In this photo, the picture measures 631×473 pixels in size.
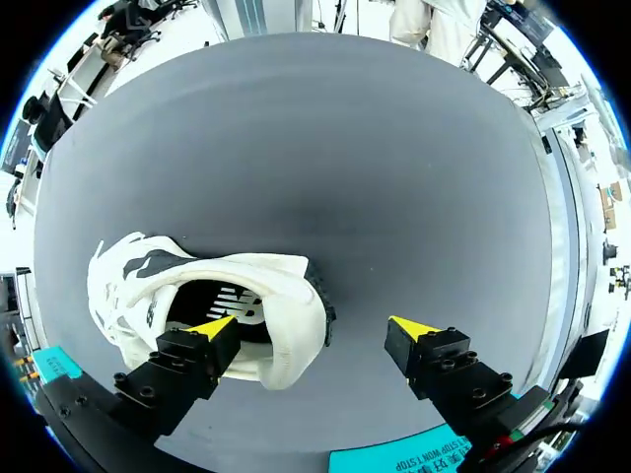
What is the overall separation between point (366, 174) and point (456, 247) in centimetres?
13.7

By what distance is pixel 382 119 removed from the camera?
0.686 feet

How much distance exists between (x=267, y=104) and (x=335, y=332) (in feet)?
0.865

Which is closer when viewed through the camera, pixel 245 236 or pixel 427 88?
pixel 245 236

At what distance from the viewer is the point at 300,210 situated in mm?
198

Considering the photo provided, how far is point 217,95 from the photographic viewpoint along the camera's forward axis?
20.3 centimetres

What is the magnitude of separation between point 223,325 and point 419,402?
27.4 centimetres

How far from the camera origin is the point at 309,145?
20.3cm

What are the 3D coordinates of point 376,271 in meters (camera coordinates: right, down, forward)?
(0.061, 0.030, 0.198)

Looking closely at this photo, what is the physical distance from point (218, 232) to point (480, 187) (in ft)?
1.087

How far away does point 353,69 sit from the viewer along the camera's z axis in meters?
0.213

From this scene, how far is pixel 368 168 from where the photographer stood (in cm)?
20.4

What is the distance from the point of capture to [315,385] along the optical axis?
18.8 cm

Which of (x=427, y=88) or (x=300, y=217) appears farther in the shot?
(x=427, y=88)

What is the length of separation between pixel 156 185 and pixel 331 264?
22.8 cm

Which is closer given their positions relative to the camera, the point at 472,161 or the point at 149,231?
the point at 149,231

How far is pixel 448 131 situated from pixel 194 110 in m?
0.343

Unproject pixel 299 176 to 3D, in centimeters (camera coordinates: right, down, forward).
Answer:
(-1.5, -6.4, 20.0)

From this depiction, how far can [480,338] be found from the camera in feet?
0.649

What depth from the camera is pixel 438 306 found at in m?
0.198

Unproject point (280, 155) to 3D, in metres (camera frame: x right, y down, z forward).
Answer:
(-0.035, -0.089, 0.201)
